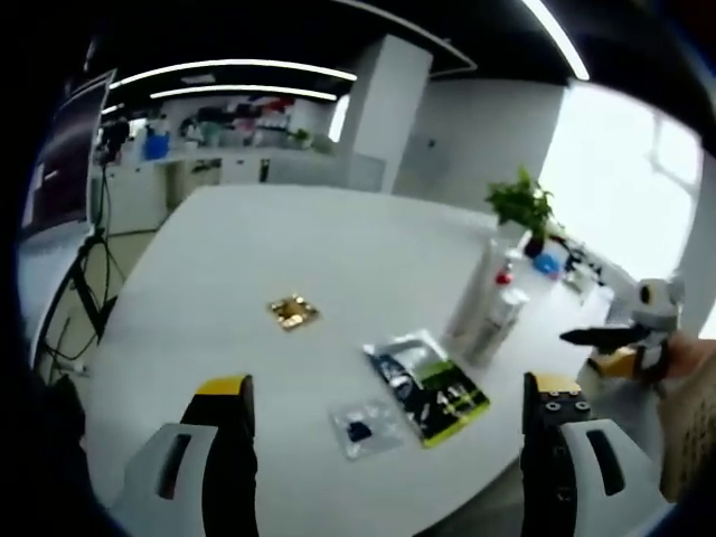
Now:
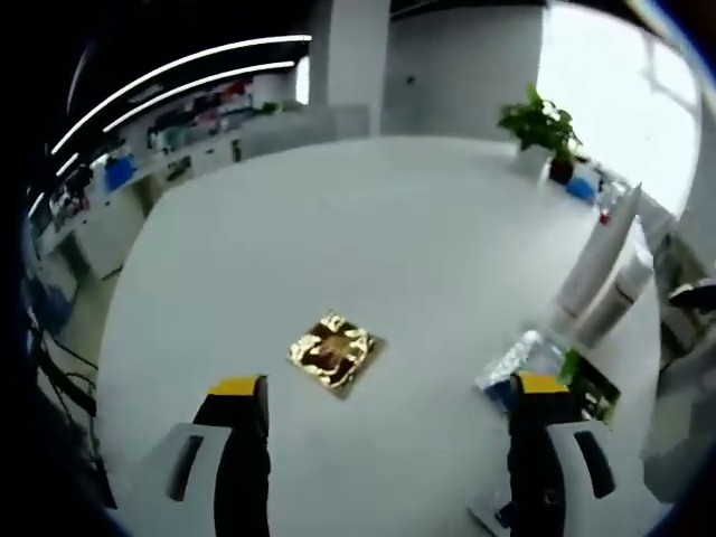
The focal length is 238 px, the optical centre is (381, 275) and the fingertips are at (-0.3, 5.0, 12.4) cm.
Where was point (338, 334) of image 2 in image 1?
[299, 304]
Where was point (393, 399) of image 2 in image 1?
[314, 341]
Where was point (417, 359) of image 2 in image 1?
[337, 327]
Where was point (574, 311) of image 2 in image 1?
[455, 332]
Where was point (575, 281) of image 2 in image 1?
[458, 310]
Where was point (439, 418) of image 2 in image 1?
[335, 357]
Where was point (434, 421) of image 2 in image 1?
[332, 357]
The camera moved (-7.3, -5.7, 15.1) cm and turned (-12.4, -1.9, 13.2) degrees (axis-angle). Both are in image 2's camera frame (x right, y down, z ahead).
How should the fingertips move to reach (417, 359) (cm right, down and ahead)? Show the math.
Same point in image 1: (337, 327)
Lens distortion: small
Without the rotation = (337, 327) rotated by (12.4, 1.9, -13.2) degrees = (353, 282)
Disparity in y = 282 - 359 = -77 px
Pixels from centre = 282 - 275 = 7 px
Depth = (focal length * move down - pixels from centre * move ahead) / disparity = (238 * (-5.7) - 7 * 15.1) / (-77) = (-1356.6 - 105.7) / (-77) = -1462.3 / (-77) = 19.0 cm
Right of the camera: about 3.1 cm
Down from the camera: about 7.2 cm
From the fingertips = (right, down, depth) - fingertips = (3.1, 7.2, 19.0) - (-0.3, 5.0, 12.4) = (3.4, 2.2, 6.6) cm
Would the fingertips close on that exact spot? no
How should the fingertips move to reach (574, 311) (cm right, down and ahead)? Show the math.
Same point in image 1: (455, 332)
Lens distortion: too large to triangulate
Depth: about 18.0 cm
Right of the camera: about 19.6 cm
Down from the camera: about 3.7 cm
From the fingertips = (right, down, depth) - fingertips = (19.6, 3.7, 18.0) - (-0.3, 5.0, 12.4) = (19.9, -1.3, 5.6) cm
Would the fingertips close on that exact spot? no
